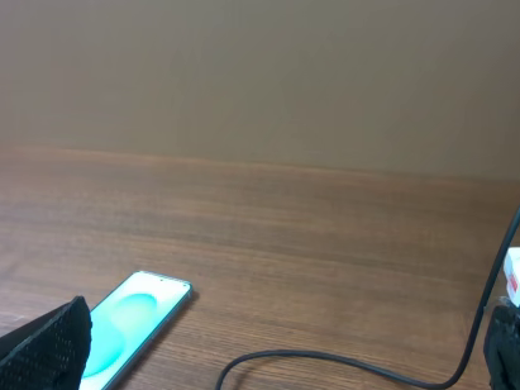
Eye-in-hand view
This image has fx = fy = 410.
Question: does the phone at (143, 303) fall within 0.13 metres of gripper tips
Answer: No

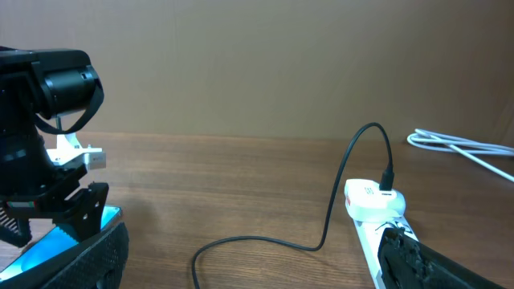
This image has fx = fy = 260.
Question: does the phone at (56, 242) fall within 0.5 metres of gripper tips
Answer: Yes

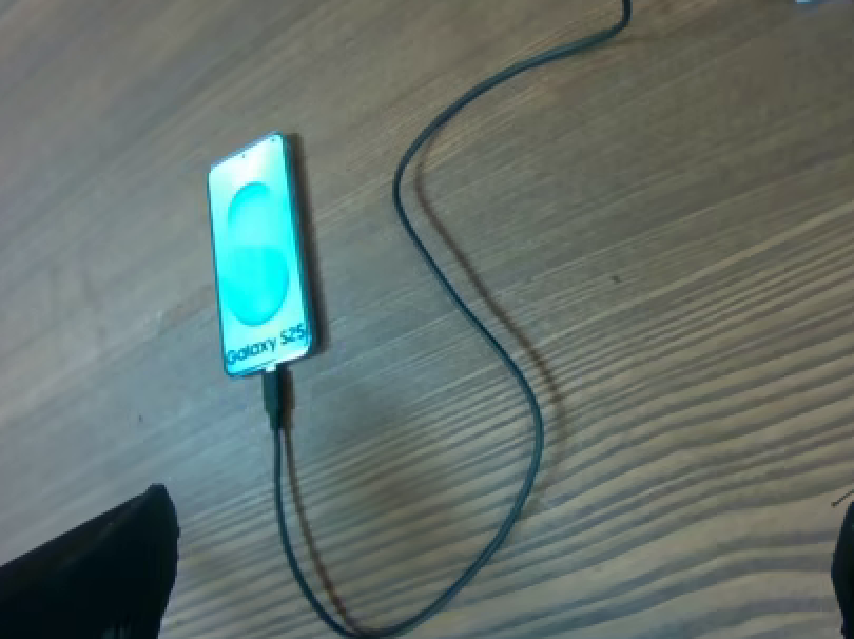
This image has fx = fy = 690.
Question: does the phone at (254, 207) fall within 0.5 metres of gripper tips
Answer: Yes

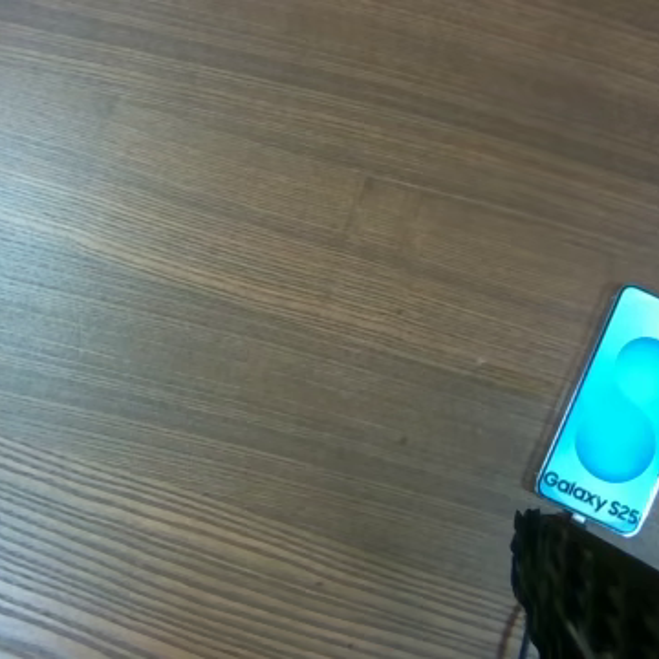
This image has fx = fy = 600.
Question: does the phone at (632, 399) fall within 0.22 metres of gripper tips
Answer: No

